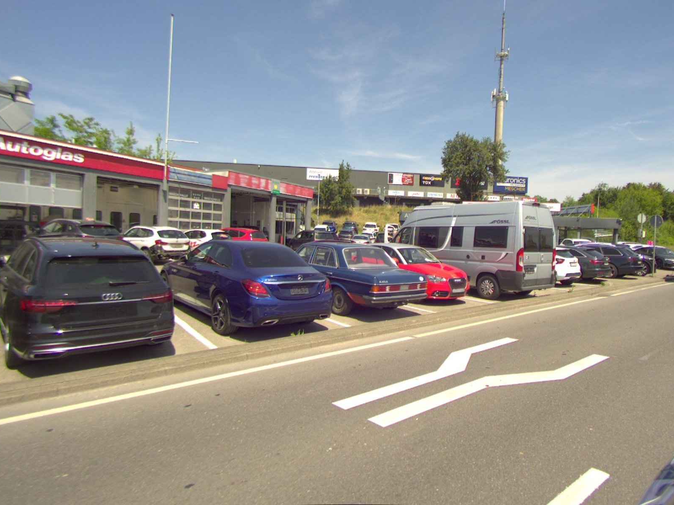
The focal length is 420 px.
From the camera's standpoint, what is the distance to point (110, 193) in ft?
84.9

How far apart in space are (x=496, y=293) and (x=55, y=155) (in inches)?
709

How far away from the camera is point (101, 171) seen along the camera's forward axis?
1953cm

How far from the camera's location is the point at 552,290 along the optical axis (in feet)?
44.9

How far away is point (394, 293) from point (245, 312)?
3110 millimetres

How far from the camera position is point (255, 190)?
1134 inches

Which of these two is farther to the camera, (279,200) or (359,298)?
(279,200)

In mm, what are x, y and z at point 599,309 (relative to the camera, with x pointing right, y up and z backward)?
(6229, -1285, -9677)

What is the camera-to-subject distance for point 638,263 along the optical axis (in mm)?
17705

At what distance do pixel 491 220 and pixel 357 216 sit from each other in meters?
56.4

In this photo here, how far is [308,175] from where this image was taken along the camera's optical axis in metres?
78.4

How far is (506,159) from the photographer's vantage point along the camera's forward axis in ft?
204

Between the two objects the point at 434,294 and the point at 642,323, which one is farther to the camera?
the point at 434,294

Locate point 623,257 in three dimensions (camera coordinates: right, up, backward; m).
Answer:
(12.60, -0.21, -17.87)

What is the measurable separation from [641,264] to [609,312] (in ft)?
36.6

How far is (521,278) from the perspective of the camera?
1072 centimetres

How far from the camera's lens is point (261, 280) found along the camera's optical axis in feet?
20.7

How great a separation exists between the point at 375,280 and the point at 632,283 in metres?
12.8

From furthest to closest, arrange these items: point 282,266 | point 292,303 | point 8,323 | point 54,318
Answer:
point 282,266 > point 292,303 > point 8,323 > point 54,318

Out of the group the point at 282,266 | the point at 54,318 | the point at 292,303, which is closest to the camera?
the point at 54,318

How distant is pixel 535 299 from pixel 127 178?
18.8m

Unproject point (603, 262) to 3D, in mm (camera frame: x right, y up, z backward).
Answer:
(10700, -395, -16362)

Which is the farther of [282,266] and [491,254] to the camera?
[491,254]
